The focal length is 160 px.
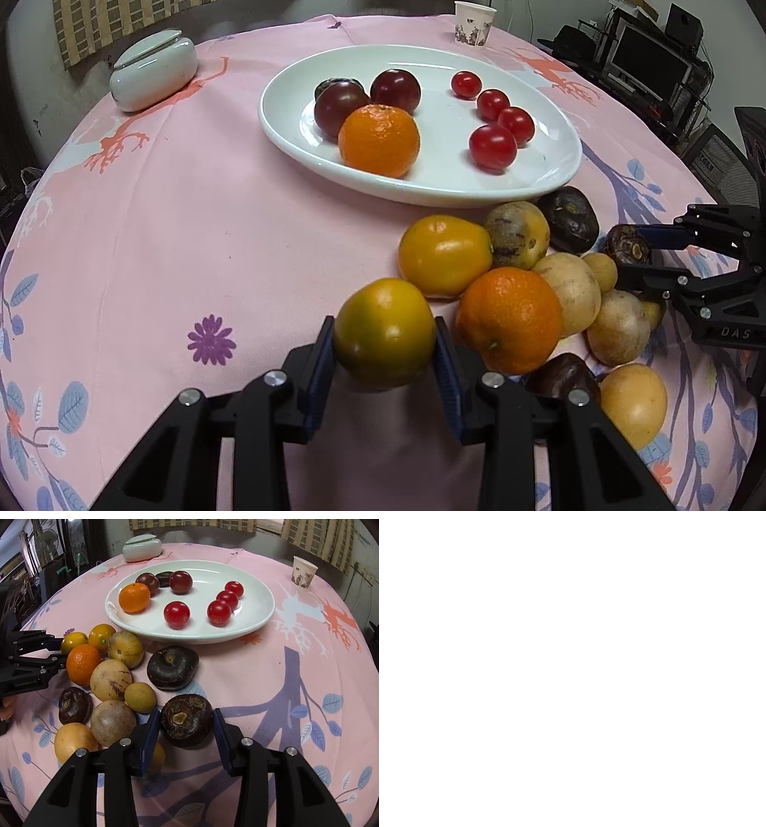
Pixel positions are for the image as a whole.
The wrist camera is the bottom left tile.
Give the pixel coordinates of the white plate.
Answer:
(252, 620)

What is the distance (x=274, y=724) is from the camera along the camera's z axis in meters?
0.124

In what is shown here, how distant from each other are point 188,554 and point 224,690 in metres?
0.455

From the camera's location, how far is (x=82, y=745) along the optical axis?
0.293 feet

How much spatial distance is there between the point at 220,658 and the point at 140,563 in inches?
16.31

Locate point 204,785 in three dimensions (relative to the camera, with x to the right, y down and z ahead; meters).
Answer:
(0.012, 0.089, 0.098)

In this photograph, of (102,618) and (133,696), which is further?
(102,618)

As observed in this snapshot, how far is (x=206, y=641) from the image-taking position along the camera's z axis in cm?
14.4

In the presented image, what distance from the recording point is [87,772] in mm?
51

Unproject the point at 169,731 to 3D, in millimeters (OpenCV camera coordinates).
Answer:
(-14, 42, 106)

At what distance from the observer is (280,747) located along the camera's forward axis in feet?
0.363

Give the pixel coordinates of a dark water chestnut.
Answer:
(186, 719)

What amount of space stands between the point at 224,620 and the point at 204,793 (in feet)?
0.582

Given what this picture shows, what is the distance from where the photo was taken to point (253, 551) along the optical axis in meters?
0.708

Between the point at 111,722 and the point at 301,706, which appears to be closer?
the point at 111,722

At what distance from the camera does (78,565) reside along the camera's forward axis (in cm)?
96.7

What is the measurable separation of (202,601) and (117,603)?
129 millimetres

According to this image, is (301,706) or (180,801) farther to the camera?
(301,706)

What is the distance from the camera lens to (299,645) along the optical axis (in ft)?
0.579
